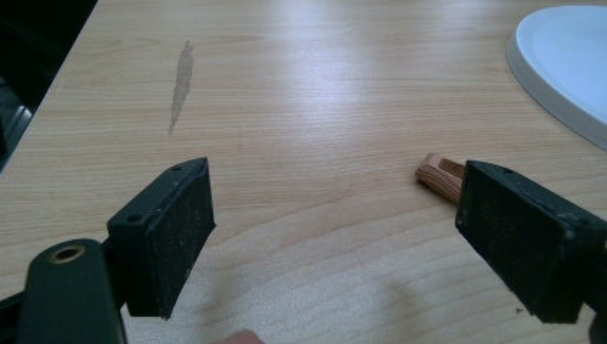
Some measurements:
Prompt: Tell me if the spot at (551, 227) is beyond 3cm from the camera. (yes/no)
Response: Yes

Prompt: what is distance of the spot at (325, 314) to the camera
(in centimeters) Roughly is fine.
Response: 11cm

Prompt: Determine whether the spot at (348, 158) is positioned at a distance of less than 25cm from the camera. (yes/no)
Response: Yes

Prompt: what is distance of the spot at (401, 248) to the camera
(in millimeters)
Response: 126mm

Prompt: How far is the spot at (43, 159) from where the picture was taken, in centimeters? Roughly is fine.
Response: 15cm

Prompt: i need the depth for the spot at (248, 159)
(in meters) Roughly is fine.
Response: 0.15m

